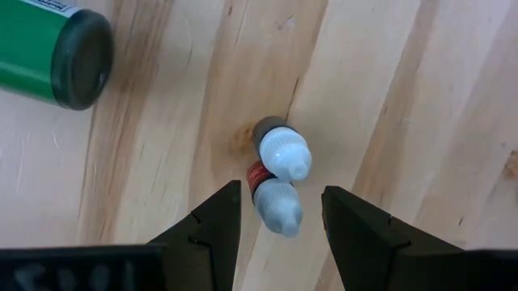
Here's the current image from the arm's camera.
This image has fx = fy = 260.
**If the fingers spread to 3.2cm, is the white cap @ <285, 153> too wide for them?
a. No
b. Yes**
a

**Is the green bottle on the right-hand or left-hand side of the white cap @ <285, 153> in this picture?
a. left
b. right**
a

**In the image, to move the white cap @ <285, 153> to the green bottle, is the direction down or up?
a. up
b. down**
a

